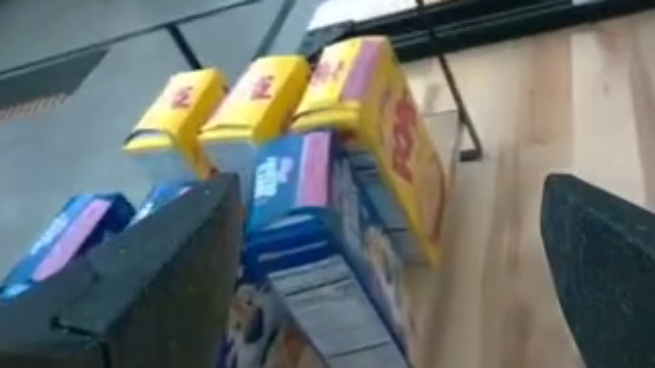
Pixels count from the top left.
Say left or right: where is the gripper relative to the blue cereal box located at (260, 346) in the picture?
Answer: Right
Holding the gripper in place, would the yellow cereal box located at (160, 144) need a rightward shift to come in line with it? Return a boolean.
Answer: True
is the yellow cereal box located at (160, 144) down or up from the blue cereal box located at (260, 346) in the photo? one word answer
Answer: Up
